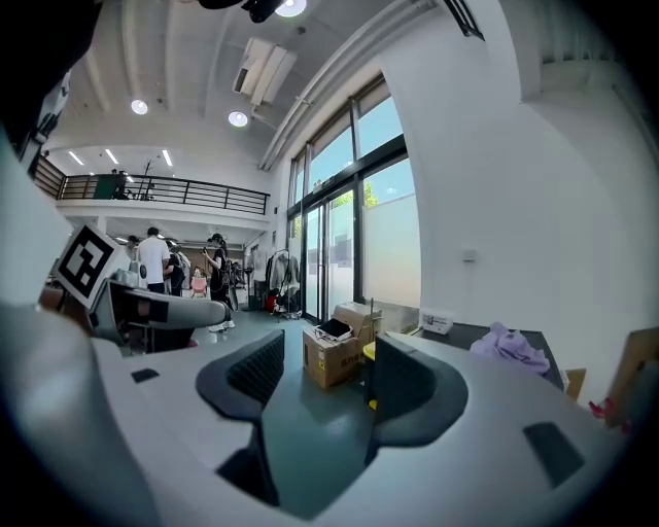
Question: need distance the spot at (360, 164) to the open brown cardboard box seen at (332, 355)
Answer: About 2.39 metres, straight-line.

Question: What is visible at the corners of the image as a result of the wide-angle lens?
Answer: Dark, rounded vignetting

Question: Which is the more distant of the spot at (360, 164) and the open brown cardboard box seen at (332, 355)?
Answer: The spot at (360, 164) is the more distant one.

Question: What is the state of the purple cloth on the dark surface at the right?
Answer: Crumpled

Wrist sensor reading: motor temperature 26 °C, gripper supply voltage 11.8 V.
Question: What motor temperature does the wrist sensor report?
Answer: The wrist sensor reports a motor temperature of 26 °C.

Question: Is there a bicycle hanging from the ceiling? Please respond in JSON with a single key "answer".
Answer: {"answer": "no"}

